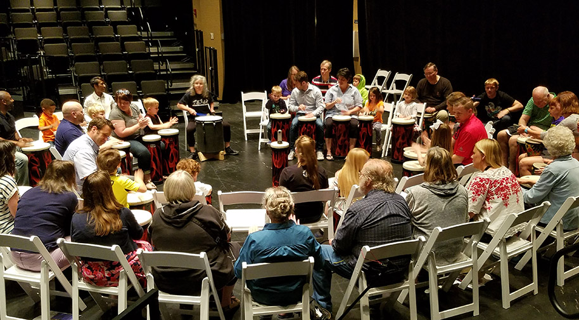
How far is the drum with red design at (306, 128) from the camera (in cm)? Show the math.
Edge pixels: (315, 116), (315, 140)
Real span: about 31.8 cm
Span in the image = 140 - 116 = 24 px
Focal length: about 500 px
Depth = focal length * real span / span in the image = 500 * 31.8 / 24 = 662.5 cm
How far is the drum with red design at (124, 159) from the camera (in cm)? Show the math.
Edge pixels: (120, 140), (126, 174)
Real span: about 37.9 cm
Span in the image = sqrt((126 - 120)^2 + (174 - 140)^2) = 35 px
Depth = focal length * real span / span in the image = 500 * 37.9 / 35 = 541.4 cm
